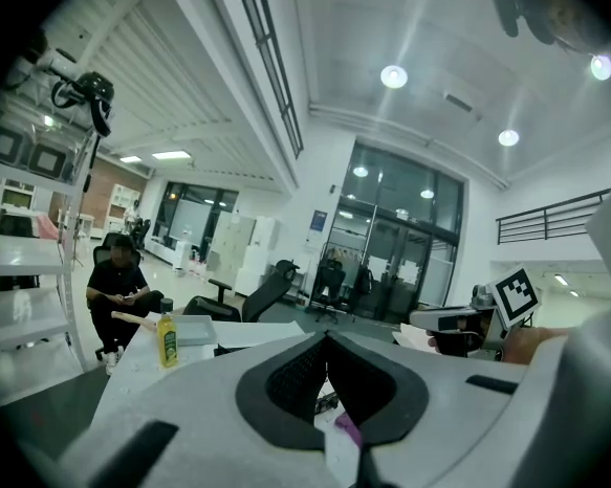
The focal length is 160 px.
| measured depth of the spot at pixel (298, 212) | 360 centimetres |
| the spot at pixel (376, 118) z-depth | 309 centimetres |
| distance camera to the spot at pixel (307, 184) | 366 centimetres |
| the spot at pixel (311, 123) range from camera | 386 centimetres |
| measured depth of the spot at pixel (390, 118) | 297 centimetres |
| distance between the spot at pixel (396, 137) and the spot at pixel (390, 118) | 62 centimetres |
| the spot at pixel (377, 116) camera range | 307 centimetres |
